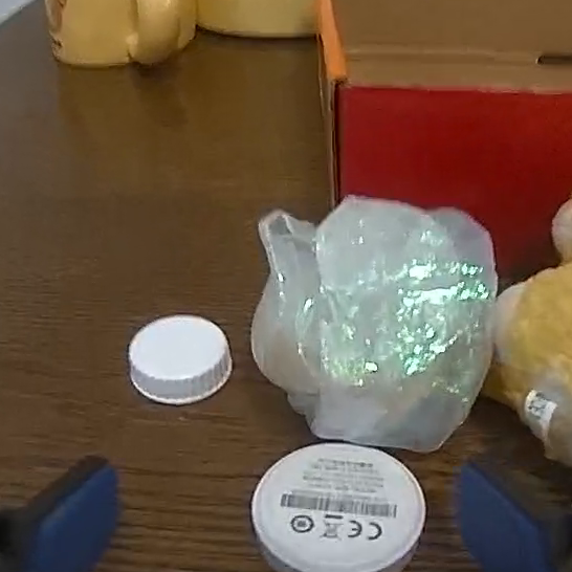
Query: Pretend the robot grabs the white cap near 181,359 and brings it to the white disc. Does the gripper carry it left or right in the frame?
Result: right
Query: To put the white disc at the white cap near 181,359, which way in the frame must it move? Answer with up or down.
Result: up
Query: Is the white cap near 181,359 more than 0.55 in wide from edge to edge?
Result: Yes
